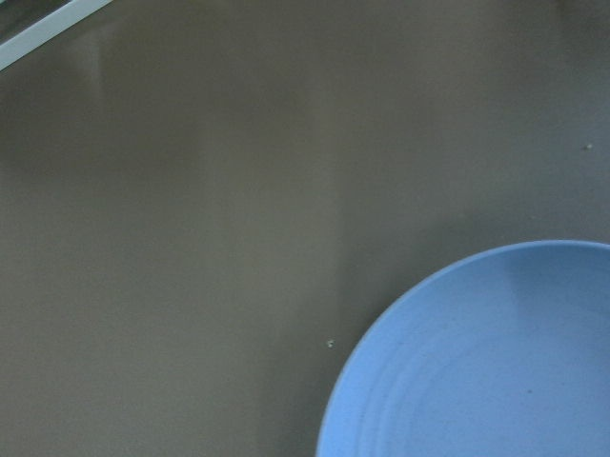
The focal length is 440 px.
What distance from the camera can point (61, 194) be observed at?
24.4cm

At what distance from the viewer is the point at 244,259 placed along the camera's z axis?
238mm

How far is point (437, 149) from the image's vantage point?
238 millimetres

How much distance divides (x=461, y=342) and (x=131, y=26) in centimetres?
24.8

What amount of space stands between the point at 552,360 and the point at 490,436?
0.163ft

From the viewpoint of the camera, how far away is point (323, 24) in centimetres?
24.5

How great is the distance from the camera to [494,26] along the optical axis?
0.242 metres

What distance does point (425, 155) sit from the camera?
23.8 centimetres

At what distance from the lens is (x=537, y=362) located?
22.4 centimetres

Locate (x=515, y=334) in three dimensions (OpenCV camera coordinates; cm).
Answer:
(10.6, 5.2, 22.4)

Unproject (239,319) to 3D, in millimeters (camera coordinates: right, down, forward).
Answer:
(-35, 47, 236)

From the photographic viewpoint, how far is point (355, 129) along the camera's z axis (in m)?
0.240

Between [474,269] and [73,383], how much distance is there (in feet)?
0.703

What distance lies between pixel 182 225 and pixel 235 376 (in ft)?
0.281

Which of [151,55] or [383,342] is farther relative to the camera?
[151,55]

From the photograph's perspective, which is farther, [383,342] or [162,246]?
[162,246]

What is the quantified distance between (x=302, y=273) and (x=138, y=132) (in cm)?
11.9

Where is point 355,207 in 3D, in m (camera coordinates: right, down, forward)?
(0.027, -0.013, 0.238)

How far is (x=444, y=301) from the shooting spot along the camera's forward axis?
0.707 feet

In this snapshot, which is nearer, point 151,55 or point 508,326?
point 508,326

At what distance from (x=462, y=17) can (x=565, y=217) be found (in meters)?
0.122
